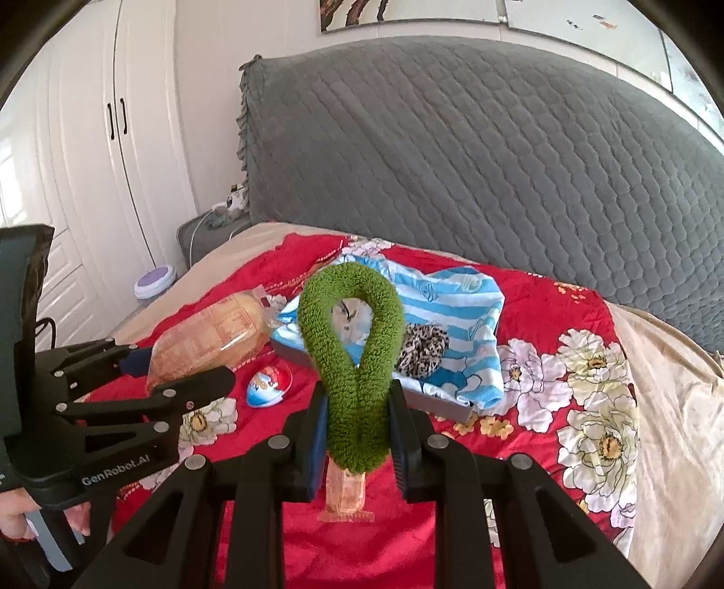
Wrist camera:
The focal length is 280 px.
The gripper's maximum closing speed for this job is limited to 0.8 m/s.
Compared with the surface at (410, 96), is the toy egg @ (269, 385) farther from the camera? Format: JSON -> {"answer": false}
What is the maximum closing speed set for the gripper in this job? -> The maximum closing speed is 0.8 m/s.
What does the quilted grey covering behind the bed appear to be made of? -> Quilted fabric
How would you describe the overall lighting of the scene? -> Bright indoor lighting
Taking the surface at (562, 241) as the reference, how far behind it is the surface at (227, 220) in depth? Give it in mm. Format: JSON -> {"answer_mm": 488}
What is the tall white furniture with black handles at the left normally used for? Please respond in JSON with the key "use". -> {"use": "storing clothes and other belongings"}
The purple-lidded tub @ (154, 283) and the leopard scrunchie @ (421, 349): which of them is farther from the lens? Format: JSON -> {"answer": "purple-lidded tub"}
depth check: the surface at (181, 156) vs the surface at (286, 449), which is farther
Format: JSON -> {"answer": "surface at (181, 156)"}
